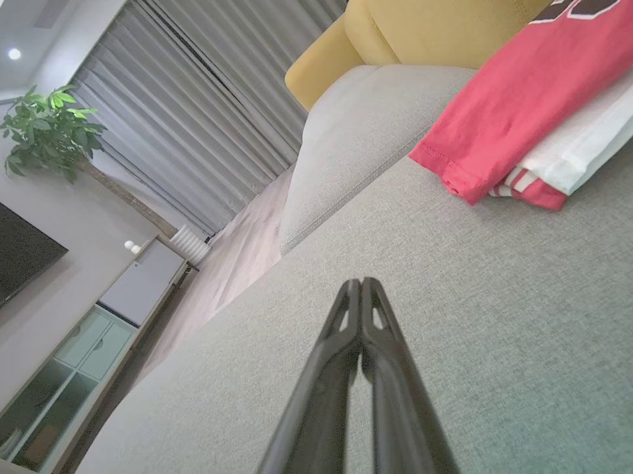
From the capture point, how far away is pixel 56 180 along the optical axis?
10.450ft

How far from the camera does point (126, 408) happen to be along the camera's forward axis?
1.736 feet

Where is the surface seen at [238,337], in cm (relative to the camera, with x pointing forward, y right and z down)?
(37.2, -8.8, 11.4)

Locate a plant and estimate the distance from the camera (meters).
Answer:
(47, 131), 2.896 meters

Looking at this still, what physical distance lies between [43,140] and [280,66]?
2.159m

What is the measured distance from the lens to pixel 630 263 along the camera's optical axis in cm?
13.1

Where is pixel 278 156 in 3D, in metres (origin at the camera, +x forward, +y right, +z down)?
(3.868, -0.419, -0.915)

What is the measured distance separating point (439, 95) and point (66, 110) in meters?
3.579

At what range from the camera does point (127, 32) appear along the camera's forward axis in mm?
3413

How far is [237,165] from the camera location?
3954 millimetres

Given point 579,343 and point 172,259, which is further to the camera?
point 172,259

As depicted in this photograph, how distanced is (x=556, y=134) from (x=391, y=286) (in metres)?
0.142

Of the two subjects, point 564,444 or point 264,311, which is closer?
point 564,444

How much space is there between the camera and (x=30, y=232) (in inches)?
101.89

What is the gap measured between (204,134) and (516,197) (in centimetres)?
400.8

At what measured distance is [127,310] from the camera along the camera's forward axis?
243.3cm

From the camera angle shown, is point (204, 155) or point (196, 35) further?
point (204, 155)

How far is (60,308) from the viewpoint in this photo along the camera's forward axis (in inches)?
97.23
